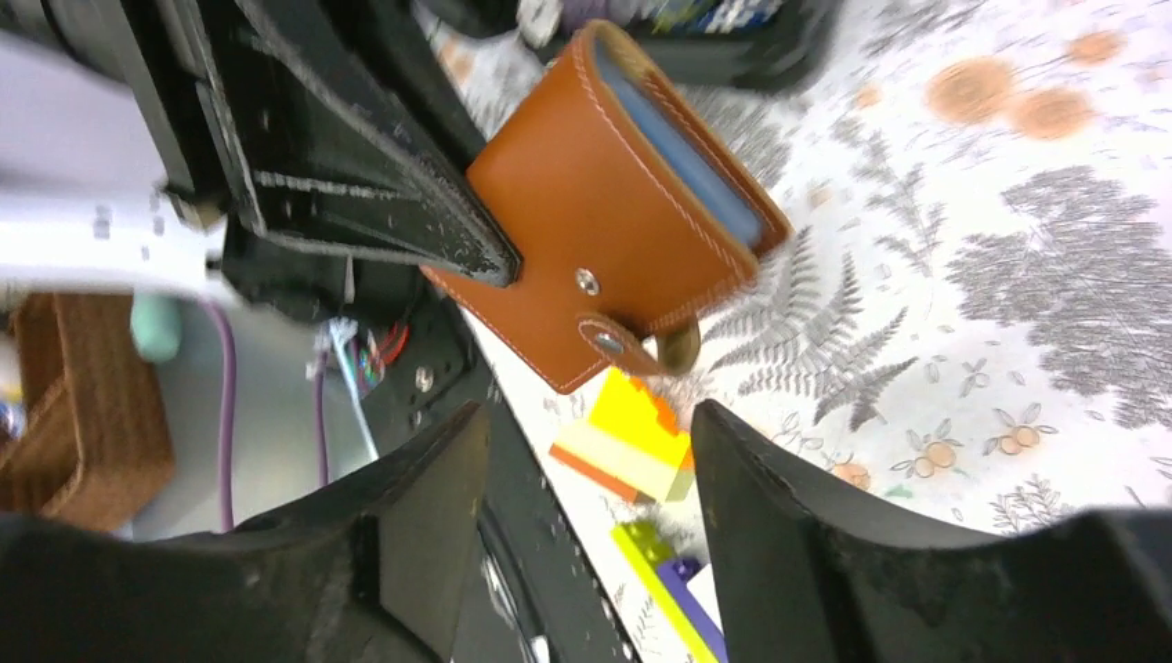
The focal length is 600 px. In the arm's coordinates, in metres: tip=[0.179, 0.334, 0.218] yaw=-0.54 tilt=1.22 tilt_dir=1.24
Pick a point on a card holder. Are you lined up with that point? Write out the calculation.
Card holder: pixel (640, 221)
Spot straight below the gripper: (781, 466)
Gap right in the picture: about 0.018 m (measured parallel to the ground, though from here the point appears left of the landing spot)
Gap up in the picture: about 0.046 m
Picture right, in the arm's axes = (cos(yaw), sin(yaw)) = (cos(-0.54), sin(-0.54)) = (0.858, -0.514)
Picture up, in the arm's axes = (-sin(yaw), cos(yaw)) = (0.514, 0.858)
Move = gap right * picture right + gap up * picture up = 0.018 * (0.858, -0.514) + 0.046 * (0.514, 0.858) = (0.039, 0.030) m
New position = tip + move = (0.179, 0.334) + (0.039, 0.030) = (0.218, 0.364) m
Distance to move = sqrt(0.039^2 + 0.030^2) = 0.049 m
Lined up (within 0.02 m)? 0.049 >= 0.02, so no
